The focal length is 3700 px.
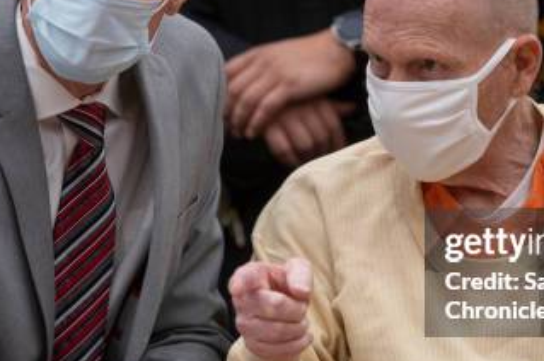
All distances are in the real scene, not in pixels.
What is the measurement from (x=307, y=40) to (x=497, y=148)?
1145 millimetres

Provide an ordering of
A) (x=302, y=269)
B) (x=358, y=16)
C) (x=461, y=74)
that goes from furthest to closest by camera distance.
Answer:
1. (x=358, y=16)
2. (x=461, y=74)
3. (x=302, y=269)

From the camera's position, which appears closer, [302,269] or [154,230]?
[302,269]

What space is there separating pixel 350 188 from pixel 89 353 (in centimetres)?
47

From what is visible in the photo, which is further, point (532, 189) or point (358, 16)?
point (358, 16)

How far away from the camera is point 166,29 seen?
233 inches

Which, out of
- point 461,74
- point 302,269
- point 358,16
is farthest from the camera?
point 358,16

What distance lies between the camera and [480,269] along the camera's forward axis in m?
5.45

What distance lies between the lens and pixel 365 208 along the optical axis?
5.48 m

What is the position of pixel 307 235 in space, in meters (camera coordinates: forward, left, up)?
(5.46, -0.05, -0.08)

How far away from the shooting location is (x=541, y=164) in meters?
5.54

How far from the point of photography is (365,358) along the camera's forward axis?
17.2 ft

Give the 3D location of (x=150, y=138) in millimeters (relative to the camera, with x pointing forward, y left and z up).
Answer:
(5507, 180, 62)

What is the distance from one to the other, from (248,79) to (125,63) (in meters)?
1.23

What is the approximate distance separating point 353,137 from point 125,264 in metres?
1.44

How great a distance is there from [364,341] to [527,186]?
1.46 feet

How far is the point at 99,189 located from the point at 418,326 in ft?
1.68

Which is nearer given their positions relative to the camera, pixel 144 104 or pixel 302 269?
pixel 302 269

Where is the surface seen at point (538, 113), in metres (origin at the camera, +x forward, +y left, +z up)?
(5.70, -0.41, 0.10)

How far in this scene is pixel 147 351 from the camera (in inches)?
221

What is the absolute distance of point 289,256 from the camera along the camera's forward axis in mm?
5415

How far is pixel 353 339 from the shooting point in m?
5.28

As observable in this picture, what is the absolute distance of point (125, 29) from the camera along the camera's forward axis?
17.5ft
